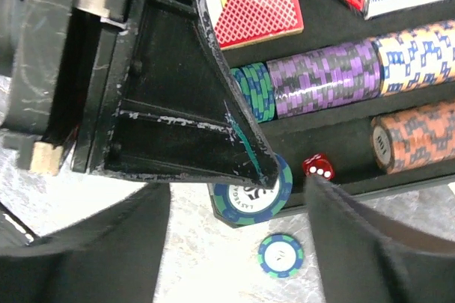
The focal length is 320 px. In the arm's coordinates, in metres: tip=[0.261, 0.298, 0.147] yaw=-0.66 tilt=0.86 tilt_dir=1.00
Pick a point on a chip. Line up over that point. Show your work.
Chip: at (281, 253)
Going straight down, the gripper lands at: (238, 179)
Offset right in the image ≈ 0.024 m
Offset up in the image ≈ -0.086 m
Image right, in the arm's axes = (cos(yaw), sin(yaw)) = (cos(-0.66), sin(-0.66)) = (0.790, -0.613)
Image up, in the arm's axes = (-sin(yaw), cos(yaw)) = (0.613, 0.790)
Move = offset right * image right + offset up * image up = 0.024 * (0.790, -0.613) + (-0.086) * (0.613, 0.790) = (-0.034, -0.083) m
Target = tip + move = (0.261, 0.298) + (-0.034, -0.083) = (0.227, 0.215) m
Length of the move = sqrt((-0.034)^2 + (-0.083)^2) = 0.090 m
Lined up before moving (within 0.02 m)? 0.090 >= 0.02, so no
